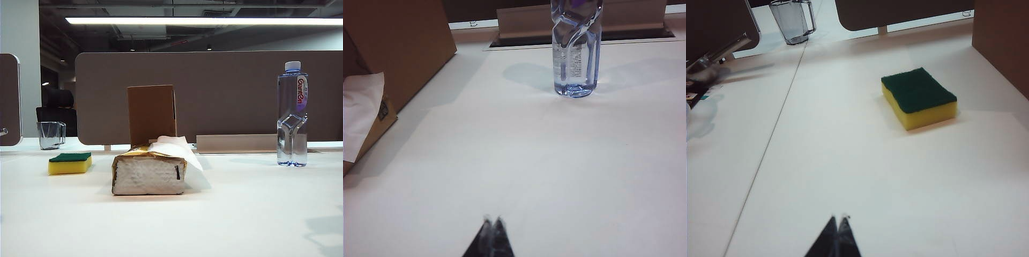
In the plane perpendicular to the gripper's axis, the tool must move to align with the bottle at column 574, row 48 by 7.5 centimeters to the right and 0.6 centimeters up.
The lateral correction needed for the box at column 397, row 48 is to the left.
The gripper's remaining advance to be level with the bottle at column 574, row 48 is 25.3 centimeters.
The gripper's remaining advance to be level with the box at column 397, row 48 is 31.5 centimeters.
